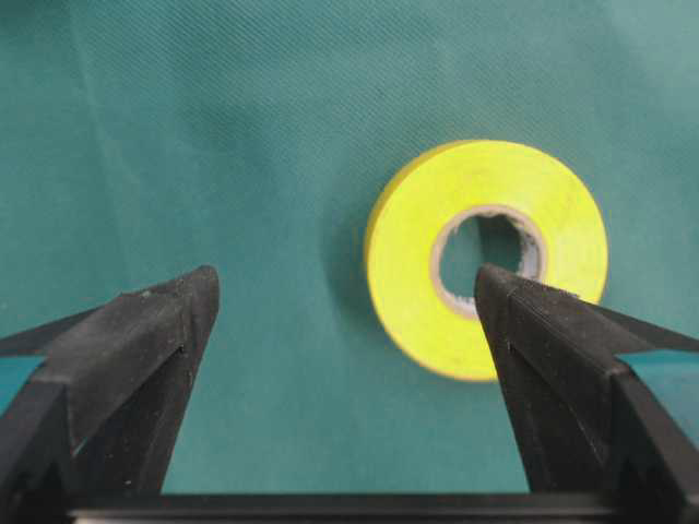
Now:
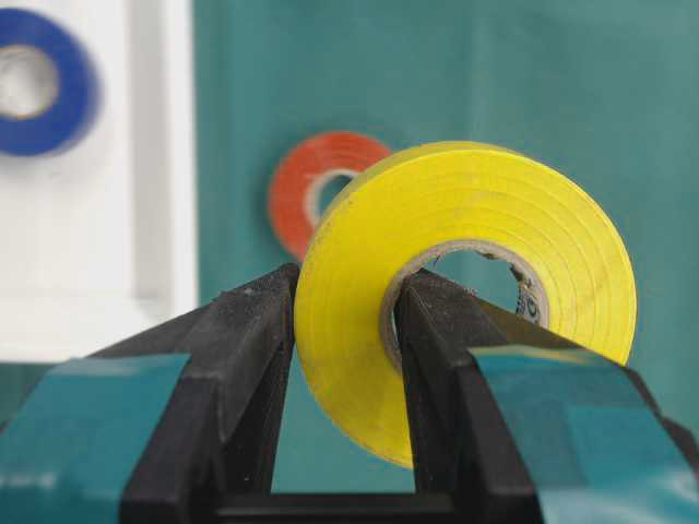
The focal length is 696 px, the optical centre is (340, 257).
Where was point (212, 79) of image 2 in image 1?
out of view
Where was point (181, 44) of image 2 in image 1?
out of view
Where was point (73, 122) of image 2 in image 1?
out of view
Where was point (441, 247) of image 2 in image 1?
moved
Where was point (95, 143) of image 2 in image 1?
out of view
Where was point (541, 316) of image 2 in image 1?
moved
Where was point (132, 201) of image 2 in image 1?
out of view
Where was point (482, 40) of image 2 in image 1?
[111, 159]
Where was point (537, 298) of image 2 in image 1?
moved
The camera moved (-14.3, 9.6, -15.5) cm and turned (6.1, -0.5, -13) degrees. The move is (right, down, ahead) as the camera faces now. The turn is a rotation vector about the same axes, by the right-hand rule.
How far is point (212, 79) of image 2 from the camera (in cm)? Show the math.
In image 1: out of view, so can't triangulate
Depth by eye ~ 37.9 cm
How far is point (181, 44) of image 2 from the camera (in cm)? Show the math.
In image 1: out of view, so can't triangulate
Depth by eye ~ 33.9 cm
